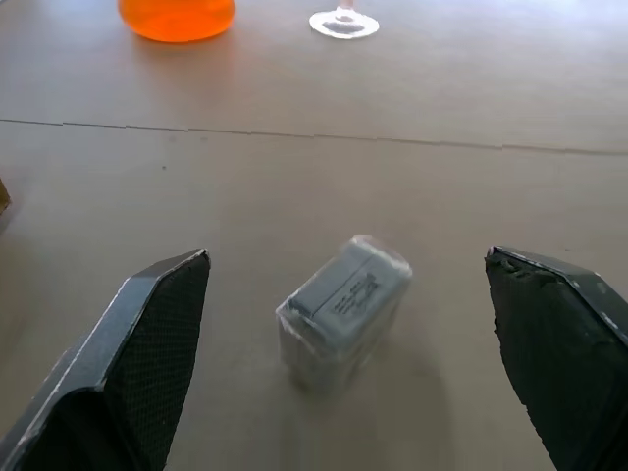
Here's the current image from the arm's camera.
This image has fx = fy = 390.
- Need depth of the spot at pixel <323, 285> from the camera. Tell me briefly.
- Roughly 11.8 cm from the viewpoint.
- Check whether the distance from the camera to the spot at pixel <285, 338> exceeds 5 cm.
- yes
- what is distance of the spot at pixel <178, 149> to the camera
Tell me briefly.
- Close to 21.4 cm.
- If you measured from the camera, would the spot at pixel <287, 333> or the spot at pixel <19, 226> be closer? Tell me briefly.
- It's the spot at pixel <287, 333>.
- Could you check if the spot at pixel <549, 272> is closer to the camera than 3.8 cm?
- no
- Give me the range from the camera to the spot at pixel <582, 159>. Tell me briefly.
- 23.3 cm, roughly.
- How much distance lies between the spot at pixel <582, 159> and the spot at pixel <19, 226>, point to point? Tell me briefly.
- I'd say 30.0 cm.
